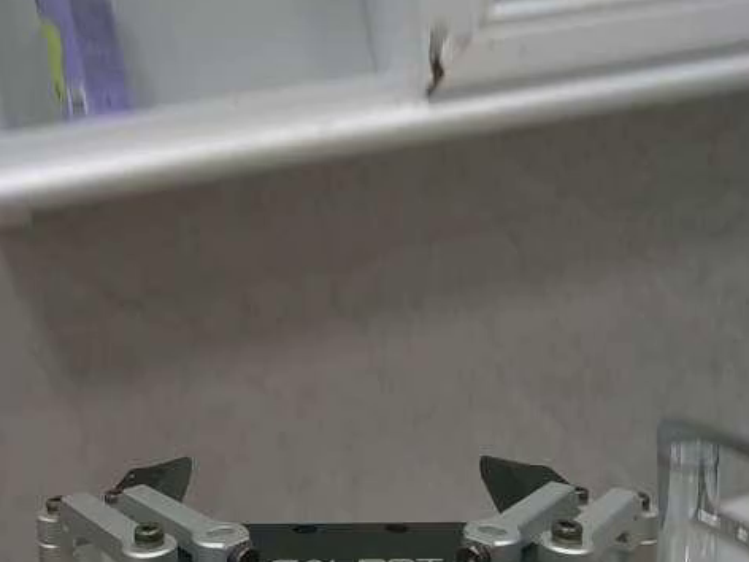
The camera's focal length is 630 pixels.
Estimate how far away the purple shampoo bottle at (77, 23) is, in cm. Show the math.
Actual span ≈ 4.0 cm
Opposite edges: (45, 31), (111, 16)
Span in pixels = √((111 − 45)² + (31 − 16)²) = 68 px
Distance from the camera = focal length × actual span / span in pixels = 630 × 4.0 / 68 = 37.1 cm
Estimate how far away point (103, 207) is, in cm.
45.6
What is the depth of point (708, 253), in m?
0.552
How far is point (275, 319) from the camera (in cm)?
49.0
